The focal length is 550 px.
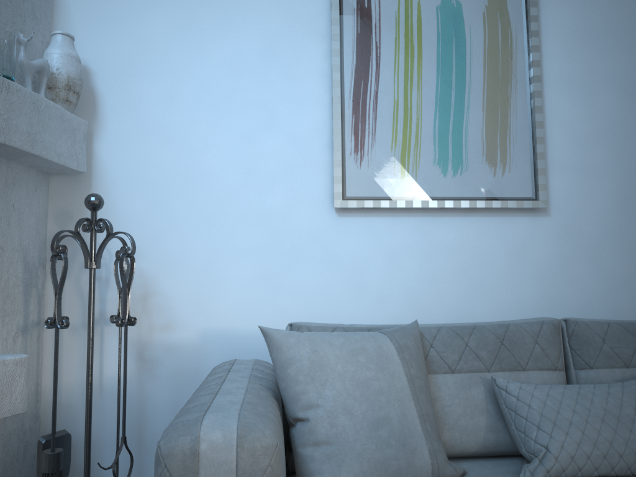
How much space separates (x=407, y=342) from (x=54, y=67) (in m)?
1.74

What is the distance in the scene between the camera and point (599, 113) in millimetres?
2582

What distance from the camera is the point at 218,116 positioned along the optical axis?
2.44m

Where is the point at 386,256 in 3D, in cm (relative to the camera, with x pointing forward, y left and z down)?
(244, -30, 8)

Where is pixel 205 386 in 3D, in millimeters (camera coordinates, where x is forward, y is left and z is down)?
(1571, 320, 421)

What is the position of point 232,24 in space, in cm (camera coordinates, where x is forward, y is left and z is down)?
(248, 38, -96)

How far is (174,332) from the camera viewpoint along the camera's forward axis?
7.66 ft

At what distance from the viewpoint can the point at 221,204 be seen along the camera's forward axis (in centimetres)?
240

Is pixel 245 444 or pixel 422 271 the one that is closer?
pixel 245 444

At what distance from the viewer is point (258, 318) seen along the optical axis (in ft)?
7.77

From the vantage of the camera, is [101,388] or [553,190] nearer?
[101,388]

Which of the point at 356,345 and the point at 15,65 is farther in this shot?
the point at 15,65

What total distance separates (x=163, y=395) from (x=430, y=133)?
162 cm

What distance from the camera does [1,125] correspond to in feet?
6.05

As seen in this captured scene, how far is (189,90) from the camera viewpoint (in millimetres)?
2440

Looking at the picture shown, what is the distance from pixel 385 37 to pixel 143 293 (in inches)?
61.5

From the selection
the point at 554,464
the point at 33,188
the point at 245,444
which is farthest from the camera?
the point at 33,188

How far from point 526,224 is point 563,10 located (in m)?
1.05

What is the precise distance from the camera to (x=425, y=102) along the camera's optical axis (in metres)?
2.48

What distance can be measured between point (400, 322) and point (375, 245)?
35 cm

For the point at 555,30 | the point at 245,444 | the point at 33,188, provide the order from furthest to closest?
the point at 555,30, the point at 33,188, the point at 245,444

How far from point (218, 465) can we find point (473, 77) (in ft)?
6.79

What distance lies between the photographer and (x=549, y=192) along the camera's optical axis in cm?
253
